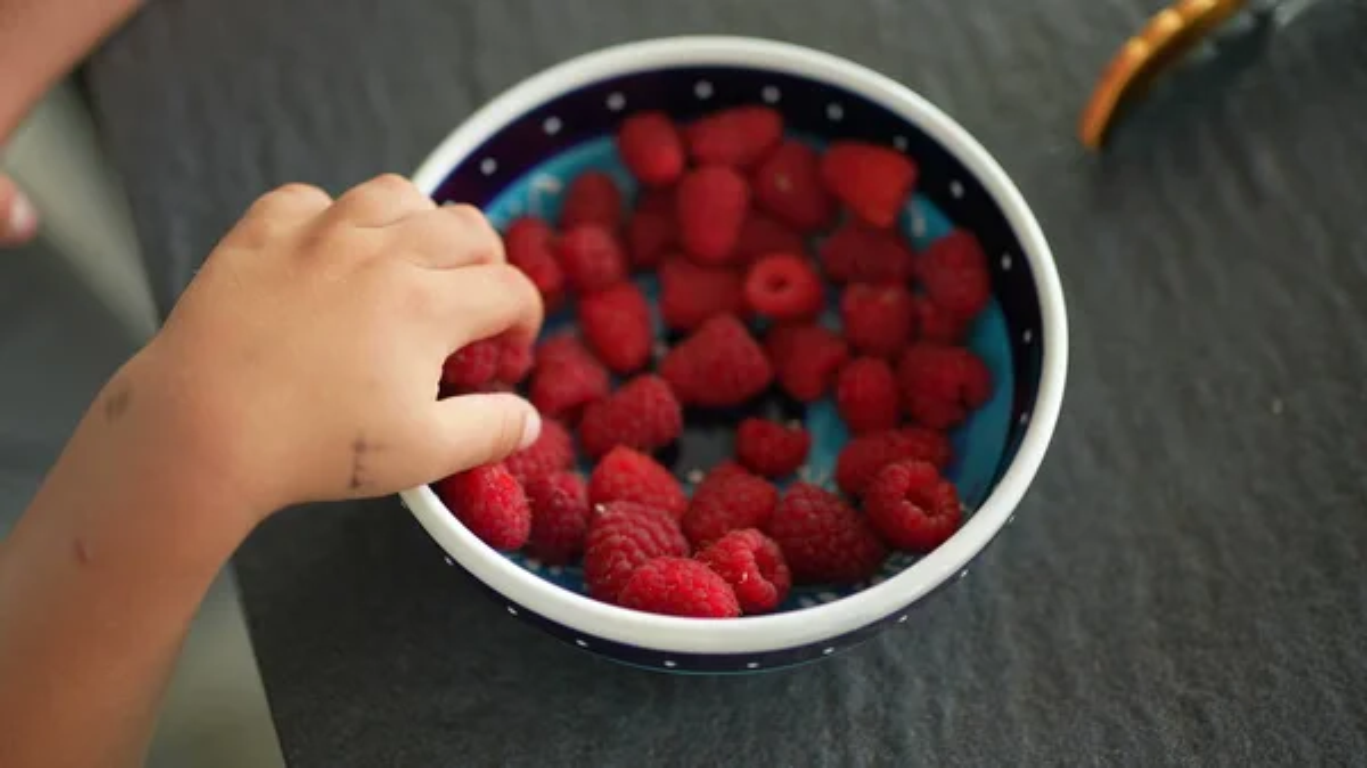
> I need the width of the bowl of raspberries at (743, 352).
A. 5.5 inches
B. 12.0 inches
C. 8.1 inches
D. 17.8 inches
A.
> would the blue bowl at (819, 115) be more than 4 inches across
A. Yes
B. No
A.
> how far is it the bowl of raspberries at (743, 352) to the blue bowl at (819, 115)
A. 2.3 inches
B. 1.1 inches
A.
